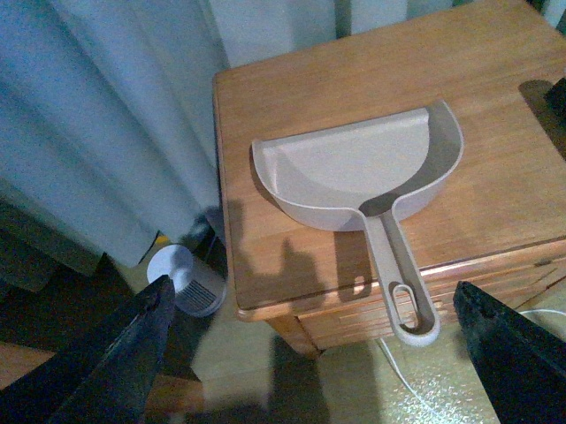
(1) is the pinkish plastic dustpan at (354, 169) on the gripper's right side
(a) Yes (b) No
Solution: (a)
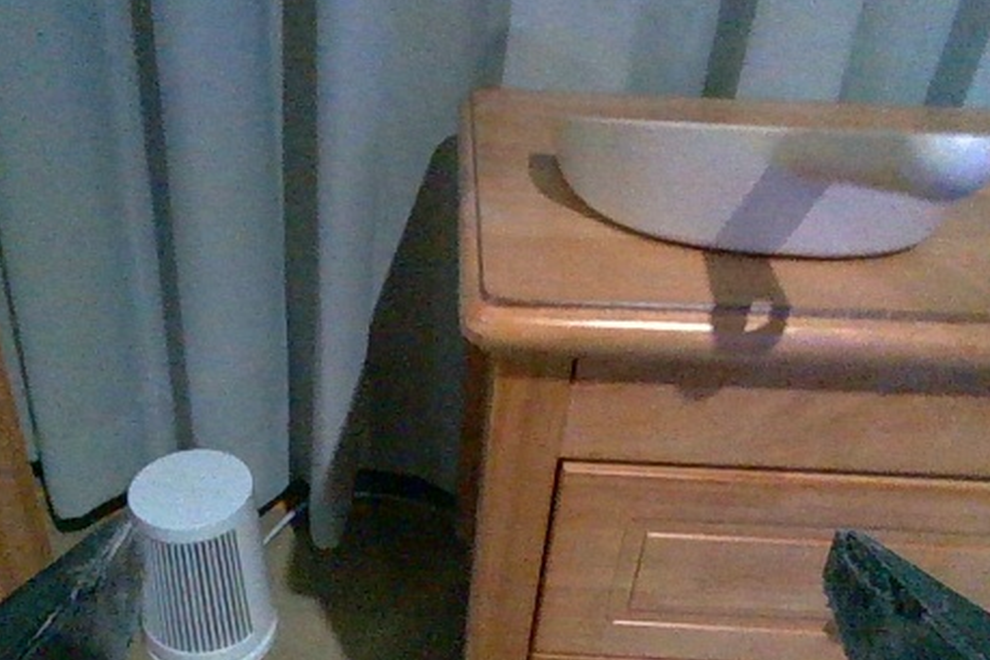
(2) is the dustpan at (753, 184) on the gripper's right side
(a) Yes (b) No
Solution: (a)
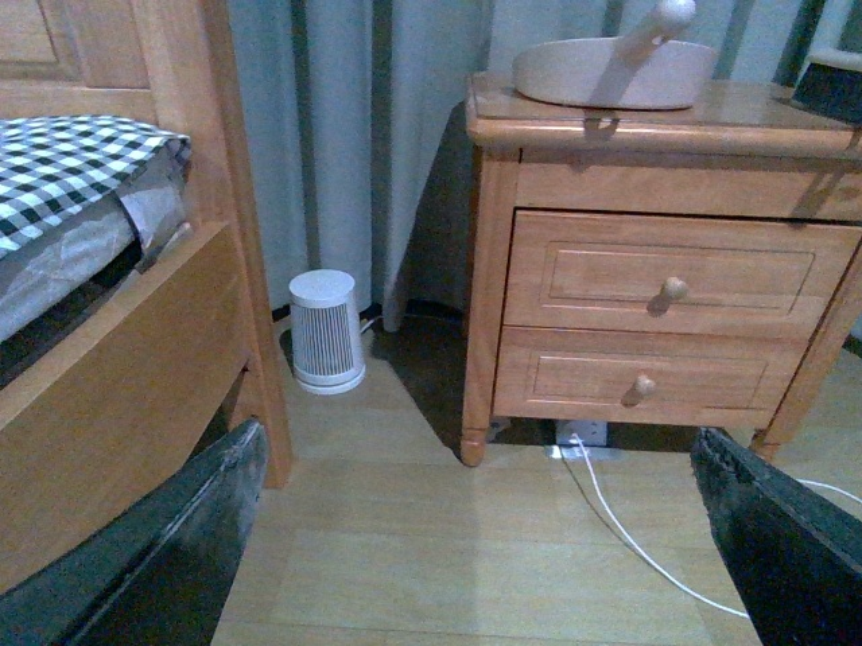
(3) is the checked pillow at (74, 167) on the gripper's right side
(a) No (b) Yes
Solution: (a)
